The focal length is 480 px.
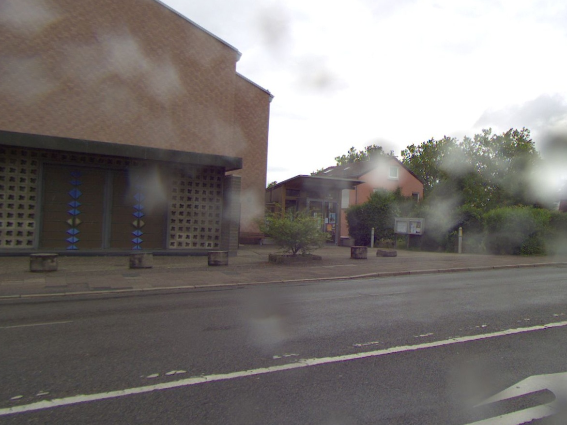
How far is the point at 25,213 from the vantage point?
18.2m

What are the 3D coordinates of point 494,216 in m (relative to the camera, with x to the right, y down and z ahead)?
(9.65, 0.17, 20.74)

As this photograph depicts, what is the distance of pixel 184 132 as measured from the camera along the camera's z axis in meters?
24.1

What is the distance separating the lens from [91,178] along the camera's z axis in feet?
62.7

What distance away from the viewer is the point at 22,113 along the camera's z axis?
21.3 metres

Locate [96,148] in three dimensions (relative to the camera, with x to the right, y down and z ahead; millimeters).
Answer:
(-6568, -2189, 18054)

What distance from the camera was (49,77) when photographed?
2171 cm

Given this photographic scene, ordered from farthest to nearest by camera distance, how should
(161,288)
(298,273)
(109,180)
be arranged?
(109,180), (298,273), (161,288)

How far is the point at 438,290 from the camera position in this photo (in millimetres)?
9453

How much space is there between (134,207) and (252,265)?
7.60m

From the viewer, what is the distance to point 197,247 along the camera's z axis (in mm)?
20362

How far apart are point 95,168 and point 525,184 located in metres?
38.4

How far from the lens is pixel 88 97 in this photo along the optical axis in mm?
22369

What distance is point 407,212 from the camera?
26.0 m

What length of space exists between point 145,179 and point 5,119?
6.35 meters

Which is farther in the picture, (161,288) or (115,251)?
(115,251)

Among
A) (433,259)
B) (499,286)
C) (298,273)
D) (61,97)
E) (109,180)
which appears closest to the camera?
(499,286)

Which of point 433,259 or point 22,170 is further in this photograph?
point 22,170

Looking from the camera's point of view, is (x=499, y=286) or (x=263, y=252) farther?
(x=263, y=252)

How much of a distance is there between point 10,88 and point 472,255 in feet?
65.0

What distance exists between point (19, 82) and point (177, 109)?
20.8 feet

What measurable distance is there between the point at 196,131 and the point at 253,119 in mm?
4900

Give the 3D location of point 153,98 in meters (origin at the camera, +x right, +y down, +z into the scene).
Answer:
(-6.03, -5.20, 23.59)
